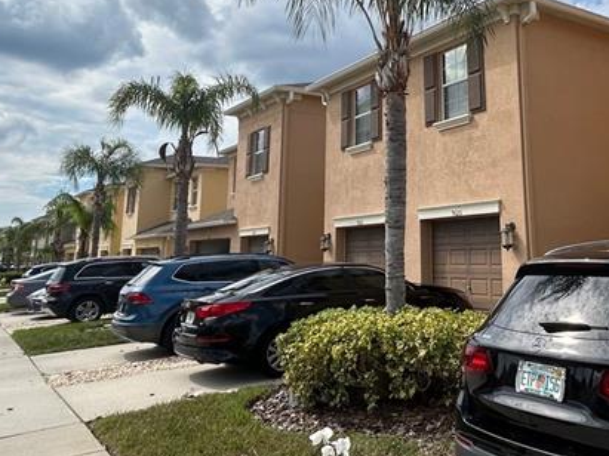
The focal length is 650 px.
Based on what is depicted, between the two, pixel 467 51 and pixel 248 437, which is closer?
pixel 248 437

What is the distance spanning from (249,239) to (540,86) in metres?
13.9

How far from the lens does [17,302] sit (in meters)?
26.0

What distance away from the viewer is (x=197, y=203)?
3350 cm

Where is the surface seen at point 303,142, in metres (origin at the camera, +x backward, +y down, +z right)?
(-20.70, -2.72, 0.06)

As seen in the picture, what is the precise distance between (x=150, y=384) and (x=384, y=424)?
4.32 meters

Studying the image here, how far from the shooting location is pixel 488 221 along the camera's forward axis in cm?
1175

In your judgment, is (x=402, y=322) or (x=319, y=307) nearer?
(x=402, y=322)

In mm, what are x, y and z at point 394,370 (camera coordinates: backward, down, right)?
(-6729, 1374, 948)

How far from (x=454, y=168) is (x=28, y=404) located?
7420mm

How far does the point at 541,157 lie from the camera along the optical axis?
10626mm

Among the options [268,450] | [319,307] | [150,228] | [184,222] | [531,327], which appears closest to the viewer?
[531,327]

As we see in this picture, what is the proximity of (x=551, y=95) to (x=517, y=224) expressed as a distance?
2.40 m

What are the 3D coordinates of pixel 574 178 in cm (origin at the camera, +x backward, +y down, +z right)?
(-1090, -83, 480)

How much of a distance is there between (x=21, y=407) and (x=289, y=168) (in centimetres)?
1223

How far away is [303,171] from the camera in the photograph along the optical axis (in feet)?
67.9

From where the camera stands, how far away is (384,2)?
785 centimetres

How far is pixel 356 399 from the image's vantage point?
23.7 ft

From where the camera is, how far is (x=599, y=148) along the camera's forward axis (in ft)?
36.8

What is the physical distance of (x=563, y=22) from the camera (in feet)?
35.8

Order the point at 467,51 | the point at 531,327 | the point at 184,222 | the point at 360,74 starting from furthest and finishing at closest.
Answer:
the point at 184,222, the point at 360,74, the point at 467,51, the point at 531,327

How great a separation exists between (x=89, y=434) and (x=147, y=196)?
3427 cm

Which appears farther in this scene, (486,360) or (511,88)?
(511,88)
